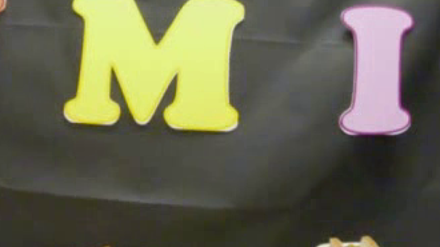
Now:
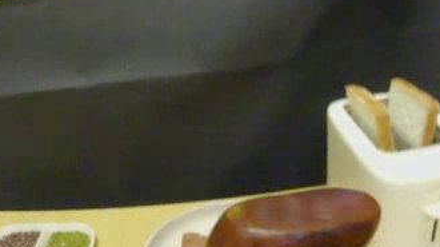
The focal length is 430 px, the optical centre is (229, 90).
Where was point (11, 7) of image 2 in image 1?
[91, 132]
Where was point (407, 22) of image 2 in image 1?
[390, 182]
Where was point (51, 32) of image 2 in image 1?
[119, 157]
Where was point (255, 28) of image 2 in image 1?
[273, 179]
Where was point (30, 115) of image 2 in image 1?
[90, 214]
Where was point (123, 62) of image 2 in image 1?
[171, 189]
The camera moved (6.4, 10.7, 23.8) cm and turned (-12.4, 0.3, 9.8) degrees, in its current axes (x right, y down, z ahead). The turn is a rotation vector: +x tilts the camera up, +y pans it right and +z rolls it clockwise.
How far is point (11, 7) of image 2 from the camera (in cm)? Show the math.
In image 1: (91, 132)
Lens distortion: too large to triangulate
Depth: about 59.5 cm
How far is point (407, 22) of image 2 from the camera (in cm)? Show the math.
In image 1: (390, 182)
Lens distortion: too large to triangulate
Depth: about 67.8 cm
